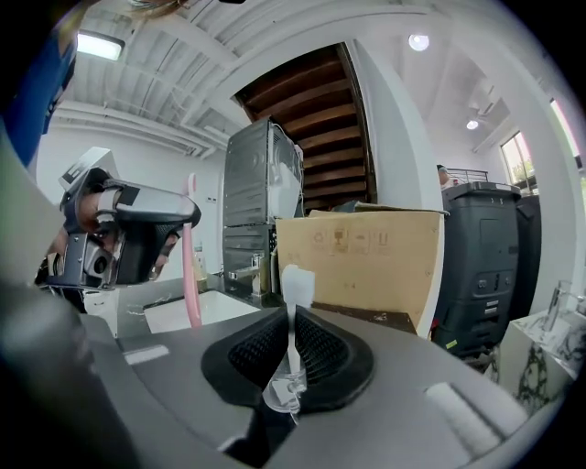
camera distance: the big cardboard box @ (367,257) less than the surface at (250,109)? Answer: yes
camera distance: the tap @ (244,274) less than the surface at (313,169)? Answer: yes
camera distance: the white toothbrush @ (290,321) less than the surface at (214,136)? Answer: yes
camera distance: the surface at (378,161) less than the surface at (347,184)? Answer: yes
